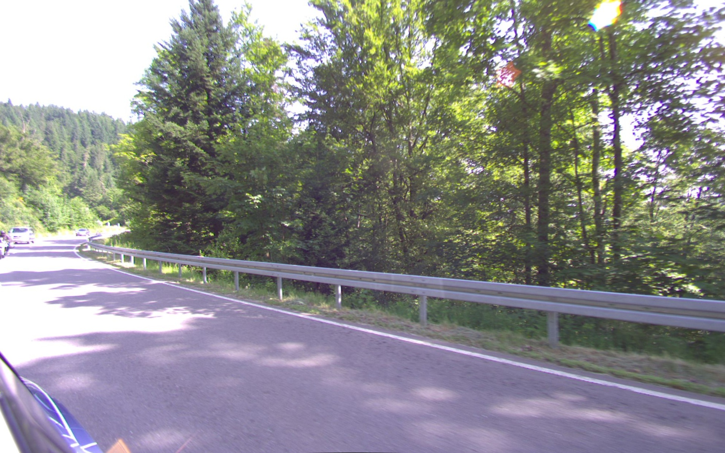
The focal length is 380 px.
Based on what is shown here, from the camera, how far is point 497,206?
10.1 meters

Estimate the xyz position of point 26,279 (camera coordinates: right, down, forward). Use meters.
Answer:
(-11.31, 1.79, 12.91)

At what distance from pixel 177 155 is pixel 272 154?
16.5 meters

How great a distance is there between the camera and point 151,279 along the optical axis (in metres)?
12.9

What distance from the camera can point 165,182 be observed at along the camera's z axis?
23672 mm

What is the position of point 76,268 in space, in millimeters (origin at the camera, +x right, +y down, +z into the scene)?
(-12413, 1886, 16660)

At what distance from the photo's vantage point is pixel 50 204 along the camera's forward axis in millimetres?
74772

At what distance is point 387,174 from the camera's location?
19239mm

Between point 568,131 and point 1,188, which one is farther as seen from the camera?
point 1,188

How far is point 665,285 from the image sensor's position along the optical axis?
622 cm

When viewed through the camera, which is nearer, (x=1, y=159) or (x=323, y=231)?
(x=323, y=231)

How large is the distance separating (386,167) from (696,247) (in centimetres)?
1299

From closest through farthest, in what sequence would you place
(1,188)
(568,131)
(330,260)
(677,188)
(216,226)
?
(677,188), (568,131), (330,260), (216,226), (1,188)

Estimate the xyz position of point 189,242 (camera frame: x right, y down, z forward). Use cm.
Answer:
(-1067, 104, 2404)

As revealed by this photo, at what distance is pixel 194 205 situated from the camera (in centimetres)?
2424

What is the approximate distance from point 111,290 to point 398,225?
1510 centimetres

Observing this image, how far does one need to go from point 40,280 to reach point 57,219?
80.8 m

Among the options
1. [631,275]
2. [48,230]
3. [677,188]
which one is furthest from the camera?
[48,230]

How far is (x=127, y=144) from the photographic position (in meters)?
31.1

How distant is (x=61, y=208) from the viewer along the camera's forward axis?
7993cm

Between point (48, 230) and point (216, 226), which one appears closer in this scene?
point (216, 226)

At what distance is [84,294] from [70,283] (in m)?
3.09

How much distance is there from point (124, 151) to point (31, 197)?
62.7 metres
